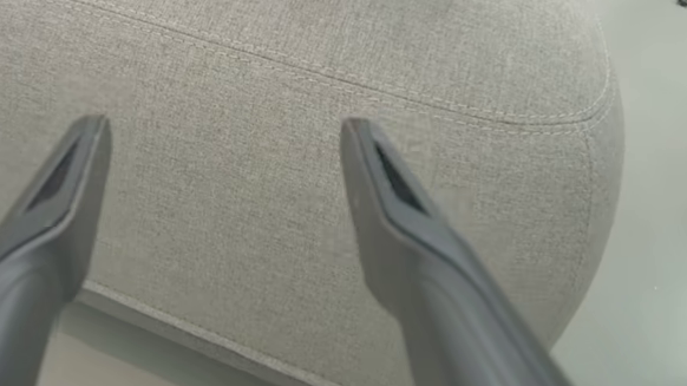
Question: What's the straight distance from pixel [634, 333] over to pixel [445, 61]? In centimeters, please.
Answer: Somewhere around 47.6cm.

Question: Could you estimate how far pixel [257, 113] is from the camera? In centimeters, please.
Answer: It's roughly 30.5cm from the lens.

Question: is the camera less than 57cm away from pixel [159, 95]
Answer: Yes

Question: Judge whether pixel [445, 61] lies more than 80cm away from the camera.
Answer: No

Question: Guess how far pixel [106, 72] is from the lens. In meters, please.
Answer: 0.304m or so.

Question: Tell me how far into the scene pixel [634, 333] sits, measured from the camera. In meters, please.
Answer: Somewhere near 0.678m.

